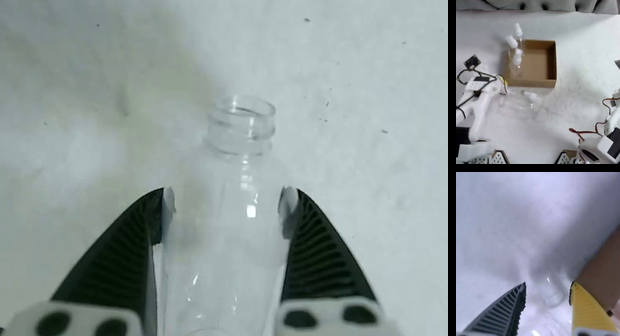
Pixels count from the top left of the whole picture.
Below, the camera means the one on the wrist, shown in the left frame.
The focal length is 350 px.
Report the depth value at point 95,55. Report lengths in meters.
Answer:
0.147 meters
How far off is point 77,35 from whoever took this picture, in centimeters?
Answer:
14.3 centimeters
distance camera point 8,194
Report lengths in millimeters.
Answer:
165 millimeters
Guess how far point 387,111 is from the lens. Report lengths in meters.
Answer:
0.165 meters
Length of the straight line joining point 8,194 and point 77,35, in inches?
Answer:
3.1 inches
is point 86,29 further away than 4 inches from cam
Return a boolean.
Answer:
True
